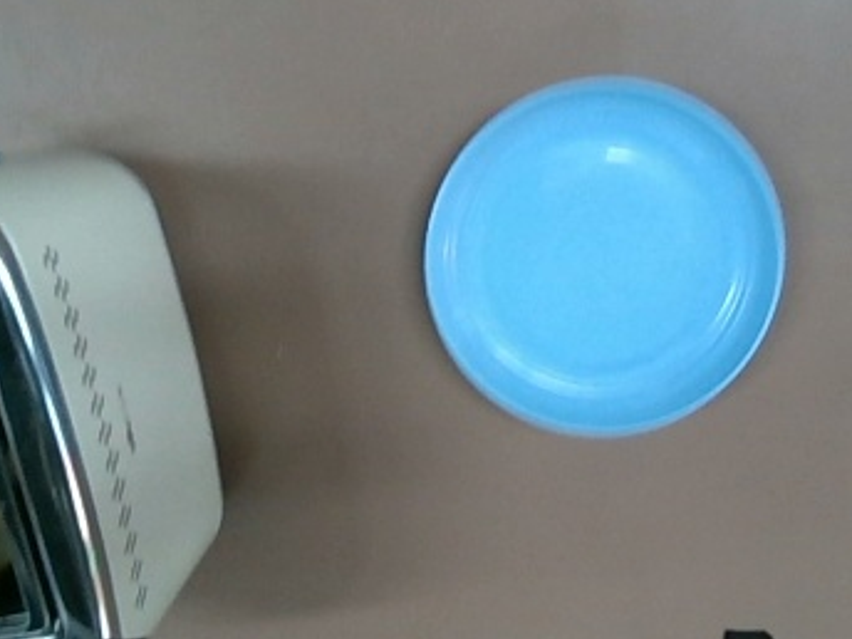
is the blue plate thinner than 0.1 metres across
(Y/N) Answer: N
Camera distance of the blue plate? Answer in a sentence. Answer: I'd say 0.546 metres.
need distance the blue plate located at (605,234) to the toaster located at (28,263)
Answer in a sentence. Answer: I get 0.297 metres.
